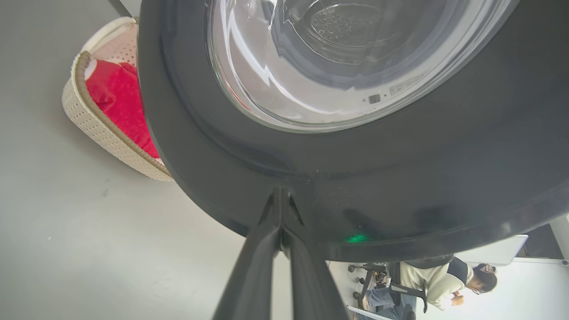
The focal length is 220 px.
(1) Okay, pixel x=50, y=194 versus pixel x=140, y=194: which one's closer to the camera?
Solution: Pixel x=50, y=194.
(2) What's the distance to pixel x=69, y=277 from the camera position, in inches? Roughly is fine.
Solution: 13 in.
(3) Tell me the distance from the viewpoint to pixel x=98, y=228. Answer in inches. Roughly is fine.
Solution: 15 in.
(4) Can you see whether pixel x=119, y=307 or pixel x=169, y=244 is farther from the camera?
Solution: Pixel x=169, y=244.
